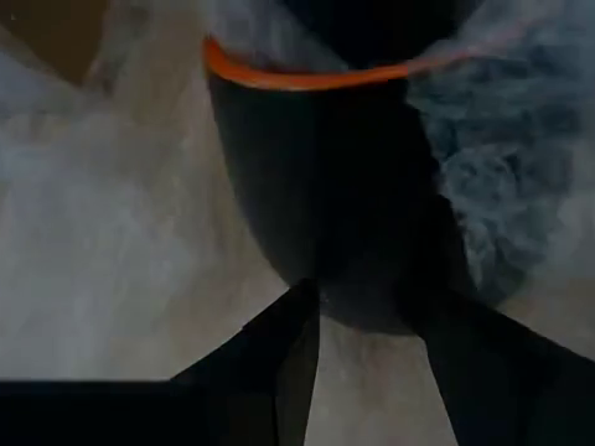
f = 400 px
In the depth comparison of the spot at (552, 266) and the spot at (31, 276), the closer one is the spot at (552, 266).
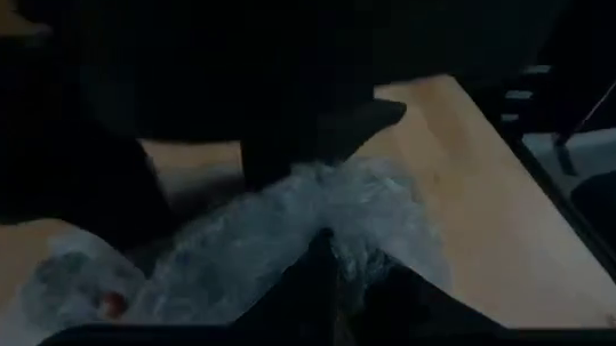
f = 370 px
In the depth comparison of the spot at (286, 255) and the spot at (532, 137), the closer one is the spot at (286, 255).
